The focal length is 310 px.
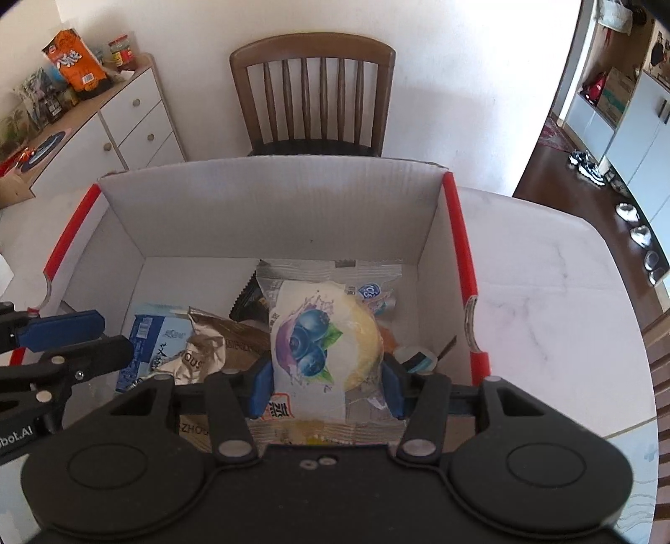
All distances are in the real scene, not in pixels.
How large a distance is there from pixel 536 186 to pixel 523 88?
1059 millimetres

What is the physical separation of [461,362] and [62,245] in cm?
27.8

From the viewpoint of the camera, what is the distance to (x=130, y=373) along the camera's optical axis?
213 mm

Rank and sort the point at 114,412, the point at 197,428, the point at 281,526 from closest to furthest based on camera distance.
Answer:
1. the point at 281,526
2. the point at 114,412
3. the point at 197,428

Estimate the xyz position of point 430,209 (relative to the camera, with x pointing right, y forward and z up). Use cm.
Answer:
(7.4, 21.3, 5.6)

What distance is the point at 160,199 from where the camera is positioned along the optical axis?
222 mm

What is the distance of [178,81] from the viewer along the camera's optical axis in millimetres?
776

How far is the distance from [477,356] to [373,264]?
0.16m

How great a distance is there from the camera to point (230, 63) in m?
0.68

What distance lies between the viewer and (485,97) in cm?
76.1

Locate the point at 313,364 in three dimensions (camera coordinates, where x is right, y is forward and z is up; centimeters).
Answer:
(-0.6, 12.6, -3.3)

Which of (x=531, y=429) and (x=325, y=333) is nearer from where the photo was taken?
(x=531, y=429)

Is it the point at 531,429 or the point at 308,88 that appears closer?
the point at 531,429

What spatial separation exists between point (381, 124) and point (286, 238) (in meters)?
0.76

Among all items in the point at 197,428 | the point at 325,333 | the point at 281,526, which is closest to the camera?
the point at 281,526

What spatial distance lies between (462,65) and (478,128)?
0.25m

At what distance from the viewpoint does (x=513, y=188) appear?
1.06m

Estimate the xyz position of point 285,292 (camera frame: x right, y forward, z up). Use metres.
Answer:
(-0.020, 0.147, -0.003)

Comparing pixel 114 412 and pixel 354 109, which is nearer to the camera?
pixel 114 412

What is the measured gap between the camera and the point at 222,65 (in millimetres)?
746

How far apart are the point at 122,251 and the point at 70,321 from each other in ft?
0.45

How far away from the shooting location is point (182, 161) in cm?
102.8

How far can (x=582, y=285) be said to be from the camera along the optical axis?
263mm
